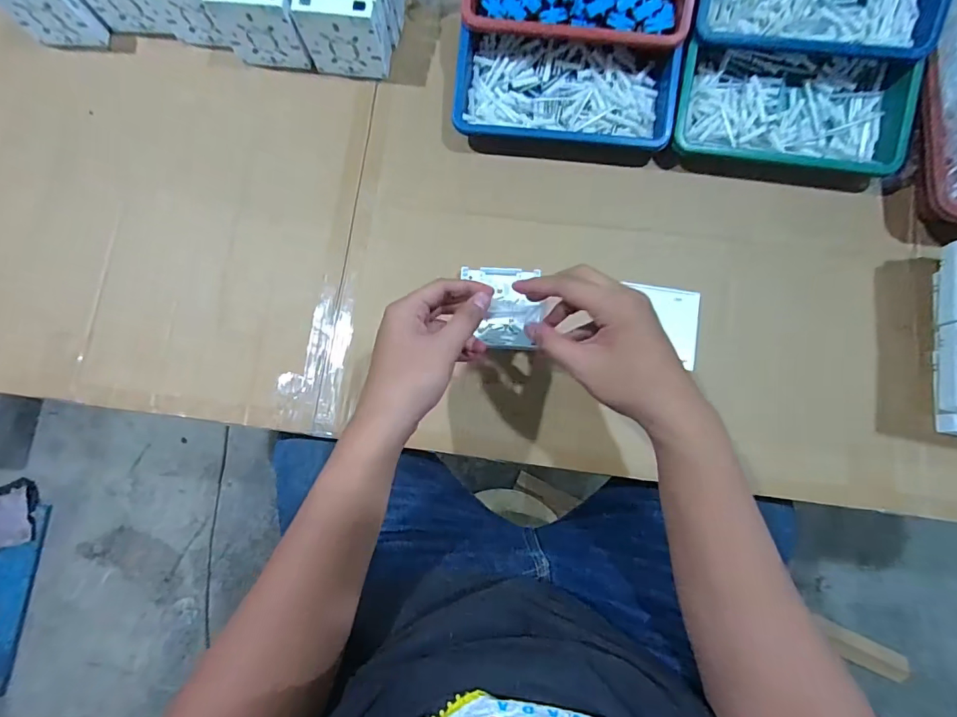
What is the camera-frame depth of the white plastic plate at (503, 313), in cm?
49.7
